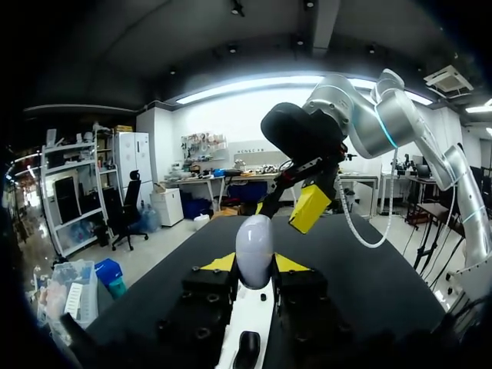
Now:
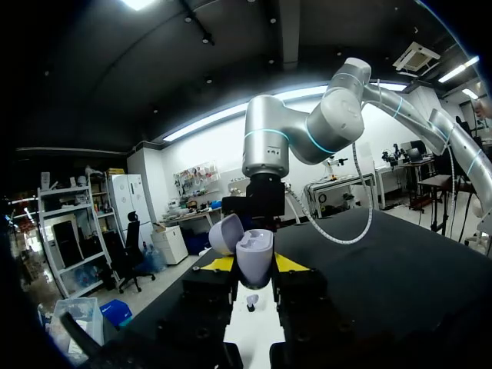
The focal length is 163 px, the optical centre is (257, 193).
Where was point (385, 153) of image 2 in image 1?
[395, 160]
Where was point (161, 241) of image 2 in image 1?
[159, 201]
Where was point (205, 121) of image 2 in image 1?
[222, 89]
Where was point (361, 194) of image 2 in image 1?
[363, 193]
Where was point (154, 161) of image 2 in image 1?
[164, 121]
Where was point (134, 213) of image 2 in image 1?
[136, 172]
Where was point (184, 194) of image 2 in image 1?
[188, 158]
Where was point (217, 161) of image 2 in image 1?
[227, 130]
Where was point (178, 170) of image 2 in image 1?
[187, 133]
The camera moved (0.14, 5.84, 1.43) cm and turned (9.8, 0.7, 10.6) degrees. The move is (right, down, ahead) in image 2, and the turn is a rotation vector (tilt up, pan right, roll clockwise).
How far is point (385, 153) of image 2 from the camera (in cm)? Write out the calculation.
Same point in image 1: (395, 160)
Lens distortion: too large to triangulate
Estimated depth: about 216.7 cm
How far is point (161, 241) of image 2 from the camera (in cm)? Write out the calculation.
Same point in image 1: (159, 201)
Lens distortion: too large to triangulate
Estimated depth: about 226.8 cm
